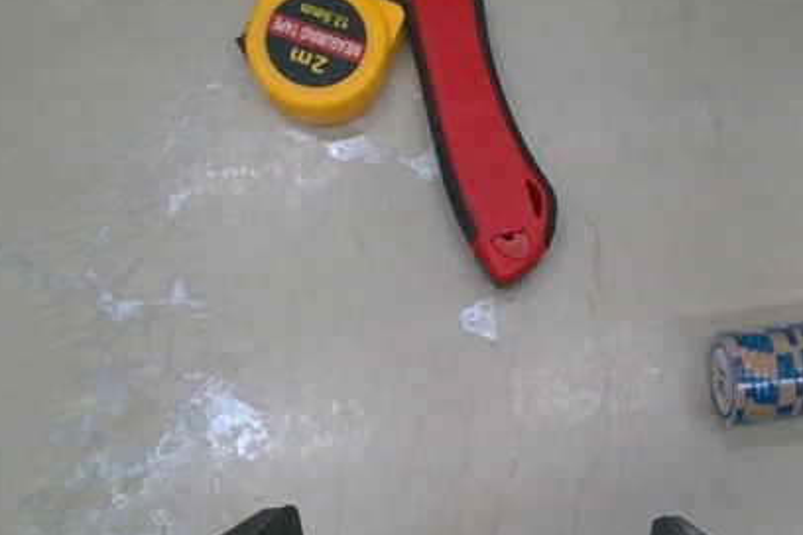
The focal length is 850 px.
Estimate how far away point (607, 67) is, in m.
0.365
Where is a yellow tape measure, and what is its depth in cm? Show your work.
Location: (323, 34)
Edges: (251, 21), (385, 78)
Span in pixels = √((385 − 251)² + (78 − 21)²) = 146 px
Actual span ≈ 5.7 cm
Distance from the camera = focal length × actual span / span in pixels = 850 × 5.7 / 146 = 33.2 cm
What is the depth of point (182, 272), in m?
0.347
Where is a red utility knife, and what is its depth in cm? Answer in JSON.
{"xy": [496, 185], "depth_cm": 33.7}
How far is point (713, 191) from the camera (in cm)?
36.5
